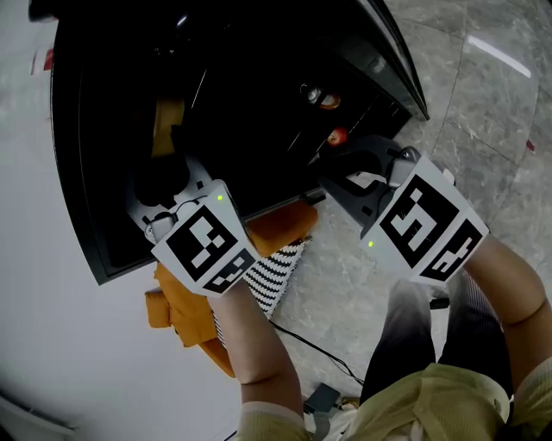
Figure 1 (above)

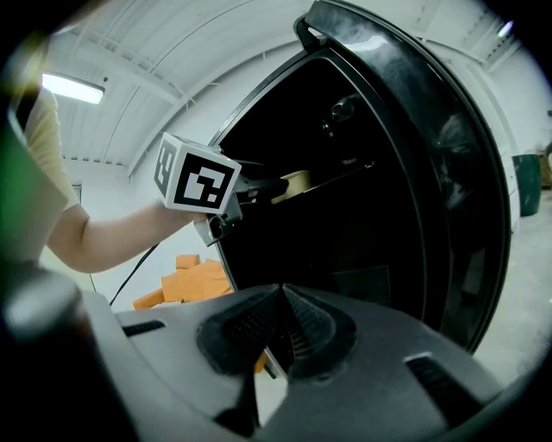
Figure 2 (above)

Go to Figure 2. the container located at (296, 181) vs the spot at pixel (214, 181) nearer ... spot at pixel (214, 181)
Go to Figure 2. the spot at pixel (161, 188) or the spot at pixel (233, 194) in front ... spot at pixel (161, 188)
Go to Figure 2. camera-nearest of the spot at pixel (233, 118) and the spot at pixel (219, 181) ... spot at pixel (219, 181)
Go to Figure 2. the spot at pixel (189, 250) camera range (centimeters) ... 123
